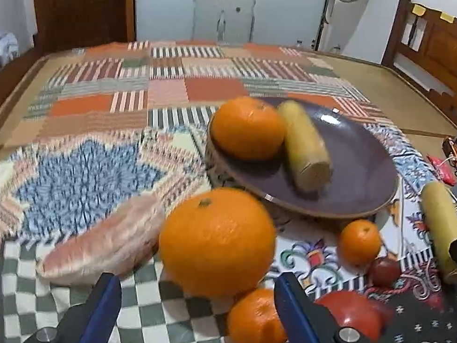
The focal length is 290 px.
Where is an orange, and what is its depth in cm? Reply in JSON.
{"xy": [217, 241], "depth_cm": 13.6}
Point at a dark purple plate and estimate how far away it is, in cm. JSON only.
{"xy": [362, 182], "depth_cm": 24.2}
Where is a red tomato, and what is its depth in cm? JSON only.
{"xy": [350, 308], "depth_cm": 12.4}
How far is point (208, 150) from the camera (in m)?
0.283
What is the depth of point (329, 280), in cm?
18.4
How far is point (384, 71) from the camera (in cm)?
125.9
